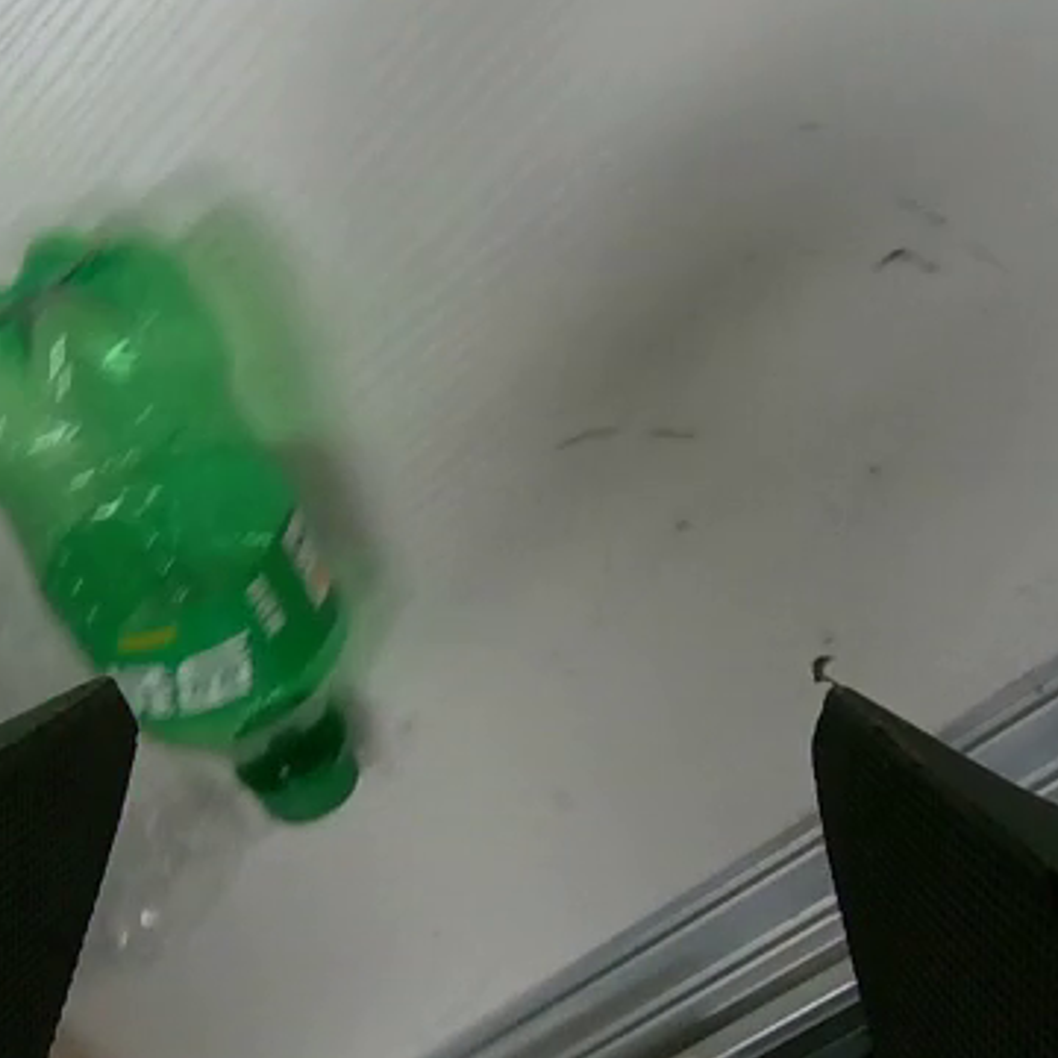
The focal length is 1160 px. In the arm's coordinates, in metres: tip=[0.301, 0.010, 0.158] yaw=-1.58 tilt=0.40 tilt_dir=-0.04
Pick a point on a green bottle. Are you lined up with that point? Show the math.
Green bottle: pixel (139, 527)
Spot straight below the gripper: (487, 355)
Gap right in the picture ≈ -0.071 m
Gap up in the picture ≈ -0.019 m
Picture right, in the arm's axes = (cos(yaw), sin(yaw)) = (cos(-1.58), sin(-1.58)) = (-0.009, -1.000)
Picture up, in the arm's axes = (-sin(yaw), cos(yaw)) = (1.000, -0.009)
Move = gap right * picture right + gap up * picture up = -0.071 * (-0.009, -1.000) + (-0.019) * (1.000, -0.009) = (-0.018, 0.071) m
Target = tip + move = (0.301, 0.010) + (-0.018, 0.071) = (0.283, 0.081) m
Distance to move = sqrt((-0.018)^2 + 0.071^2) = 0.073 m
Lined up (within 0.02 m)? 0.073 >= 0.02, so no
